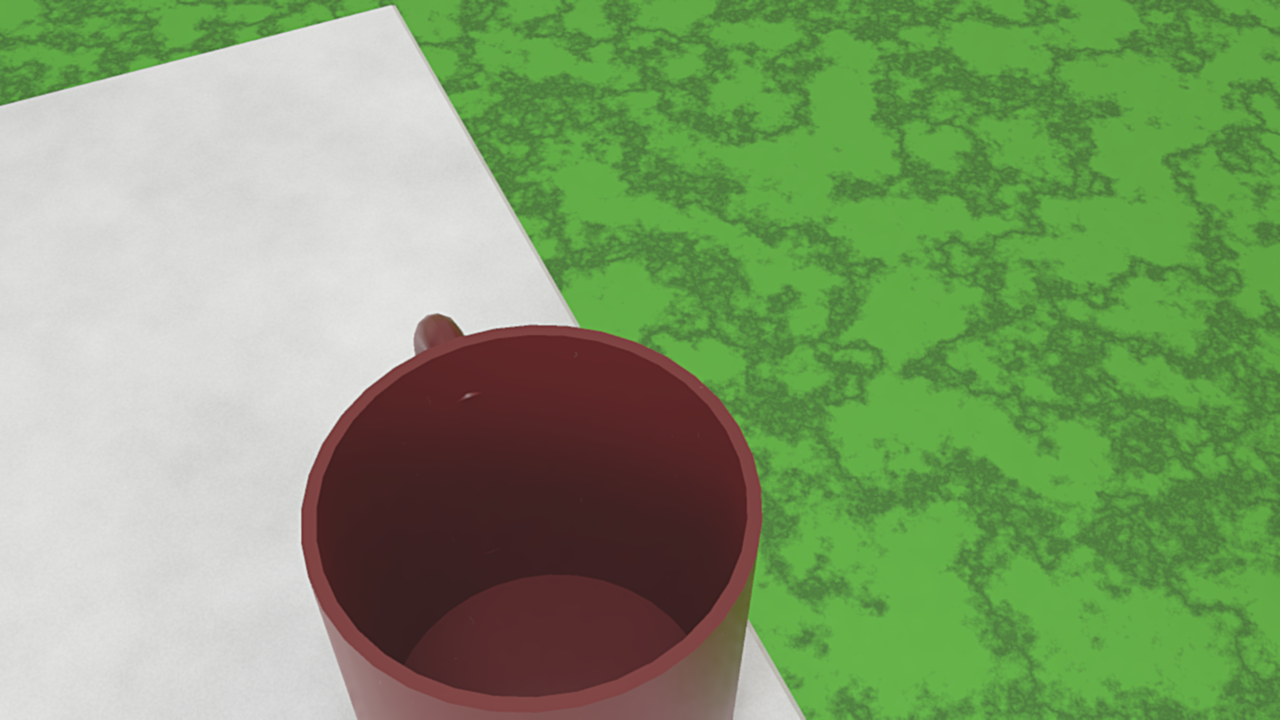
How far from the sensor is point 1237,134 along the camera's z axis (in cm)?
158.2

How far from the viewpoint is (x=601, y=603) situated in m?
0.373

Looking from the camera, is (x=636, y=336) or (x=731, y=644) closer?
(x=731, y=644)

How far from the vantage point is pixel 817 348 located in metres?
1.368

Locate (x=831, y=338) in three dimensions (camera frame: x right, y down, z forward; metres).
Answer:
(0.194, -0.022, 1.377)

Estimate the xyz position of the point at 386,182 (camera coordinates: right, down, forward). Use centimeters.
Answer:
(-9.0, -6.3, 48.3)

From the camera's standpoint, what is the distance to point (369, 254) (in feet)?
1.512

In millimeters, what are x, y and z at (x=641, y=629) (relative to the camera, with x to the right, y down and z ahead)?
(0, 73, 368)

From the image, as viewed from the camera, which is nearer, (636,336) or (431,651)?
(431,651)

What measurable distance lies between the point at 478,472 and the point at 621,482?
1.39 inches

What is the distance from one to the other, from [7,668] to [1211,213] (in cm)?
141.0

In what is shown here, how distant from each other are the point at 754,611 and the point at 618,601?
82.6 centimetres

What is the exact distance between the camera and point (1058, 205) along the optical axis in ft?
4.932

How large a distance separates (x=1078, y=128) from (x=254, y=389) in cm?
135.2

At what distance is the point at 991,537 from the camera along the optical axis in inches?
48.37

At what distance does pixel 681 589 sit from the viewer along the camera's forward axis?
13.90 inches

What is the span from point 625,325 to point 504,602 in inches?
40.05

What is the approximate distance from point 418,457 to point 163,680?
10.8cm

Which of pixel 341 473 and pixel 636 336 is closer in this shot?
pixel 341 473

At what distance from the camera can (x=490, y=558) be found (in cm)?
36.4

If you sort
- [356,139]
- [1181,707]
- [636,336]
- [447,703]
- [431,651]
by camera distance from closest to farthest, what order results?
[447,703], [431,651], [356,139], [1181,707], [636,336]

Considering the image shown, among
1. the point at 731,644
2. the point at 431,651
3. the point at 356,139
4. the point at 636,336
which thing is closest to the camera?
the point at 731,644

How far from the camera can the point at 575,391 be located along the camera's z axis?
313mm
